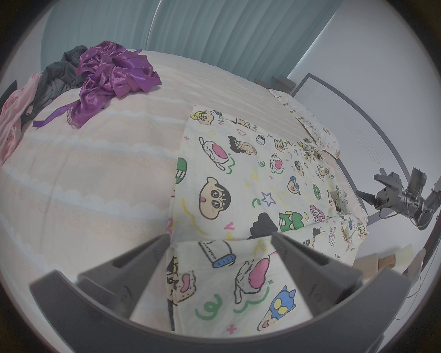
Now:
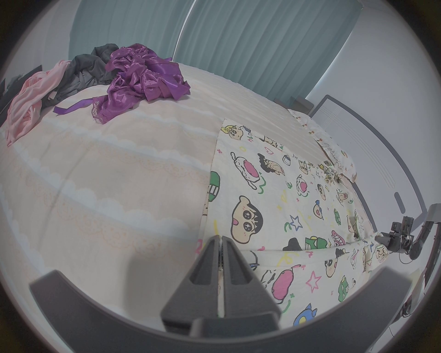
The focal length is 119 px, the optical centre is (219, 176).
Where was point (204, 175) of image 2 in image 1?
[171, 162]
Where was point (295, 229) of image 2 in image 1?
[267, 205]
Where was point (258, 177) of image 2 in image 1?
[226, 158]
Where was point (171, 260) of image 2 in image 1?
[146, 239]
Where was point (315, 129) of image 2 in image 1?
[296, 108]
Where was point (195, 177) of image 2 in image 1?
[164, 165]
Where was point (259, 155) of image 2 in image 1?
[229, 137]
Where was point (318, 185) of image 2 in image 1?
[296, 162]
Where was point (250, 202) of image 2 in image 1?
[217, 182]
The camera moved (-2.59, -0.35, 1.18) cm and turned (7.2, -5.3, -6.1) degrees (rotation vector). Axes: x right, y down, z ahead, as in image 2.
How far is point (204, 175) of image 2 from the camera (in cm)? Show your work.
In image 1: (171, 162)
Lens distortion: small
Without the rotation = (171, 162) rotated by (-7.2, 5.3, 6.1) degrees = (185, 173)
Disparity in x = 185 − 204 = -19 px
Pixels from centre = 185 − 219 = -34 px
Depth = (focal length × move right − pixels from centre × move ahead) / disparity = (119 × (-2.59) − (-34) × 1.18) / (-19) = (-308.21 − (-40.12)) / (-19) = -268.09 / (-19) = 14.1 cm
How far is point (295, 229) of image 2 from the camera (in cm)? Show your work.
In image 1: (267, 205)
Lens distortion: too large to triangulate
Depth ≈ 13.5 cm
